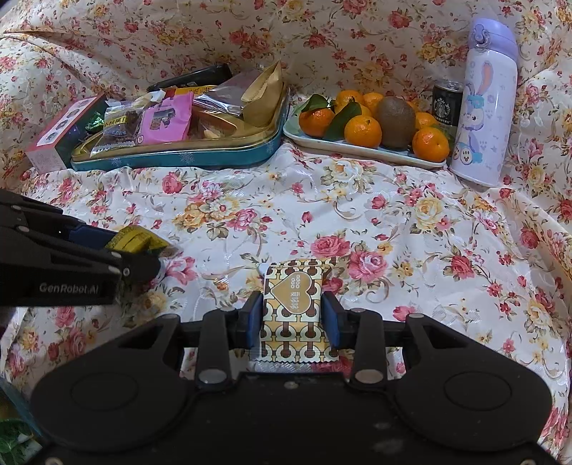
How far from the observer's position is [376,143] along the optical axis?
0.845ft

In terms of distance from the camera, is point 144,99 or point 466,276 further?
point 144,99

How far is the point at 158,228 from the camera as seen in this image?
212 millimetres

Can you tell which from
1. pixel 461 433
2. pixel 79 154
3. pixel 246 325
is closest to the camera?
pixel 461 433

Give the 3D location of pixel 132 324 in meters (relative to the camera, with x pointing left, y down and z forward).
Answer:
(0.112, 0.062, 0.155)

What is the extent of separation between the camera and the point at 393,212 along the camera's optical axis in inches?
8.47

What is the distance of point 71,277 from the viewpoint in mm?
85

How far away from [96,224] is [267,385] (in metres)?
0.26

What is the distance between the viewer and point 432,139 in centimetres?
24.5

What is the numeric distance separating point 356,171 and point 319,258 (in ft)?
0.33

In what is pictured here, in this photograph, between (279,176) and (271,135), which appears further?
(271,135)

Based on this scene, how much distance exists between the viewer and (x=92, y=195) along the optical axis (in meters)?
0.24

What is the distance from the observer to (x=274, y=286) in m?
0.14

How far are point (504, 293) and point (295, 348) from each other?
171 millimetres

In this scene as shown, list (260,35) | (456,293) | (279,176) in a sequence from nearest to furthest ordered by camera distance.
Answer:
(456,293) < (279,176) < (260,35)

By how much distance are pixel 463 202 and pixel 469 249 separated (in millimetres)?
58

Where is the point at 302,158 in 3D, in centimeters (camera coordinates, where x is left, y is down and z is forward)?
(-0.9, -7.6, 25.6)

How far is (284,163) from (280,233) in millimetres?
78

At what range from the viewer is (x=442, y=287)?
16.8 centimetres

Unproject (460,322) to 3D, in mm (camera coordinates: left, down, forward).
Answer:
(-115, 59, 150)

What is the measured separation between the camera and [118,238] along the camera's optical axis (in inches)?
6.78

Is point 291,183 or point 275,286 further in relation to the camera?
point 291,183

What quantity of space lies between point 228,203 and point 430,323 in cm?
19.0
